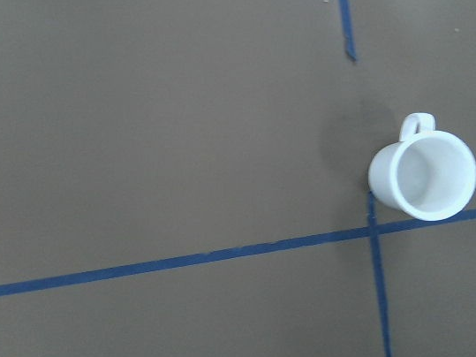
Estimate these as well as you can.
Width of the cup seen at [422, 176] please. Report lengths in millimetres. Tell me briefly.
82 mm, roughly.
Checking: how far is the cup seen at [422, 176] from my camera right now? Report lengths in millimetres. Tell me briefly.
Roughly 413 mm from the viewpoint.
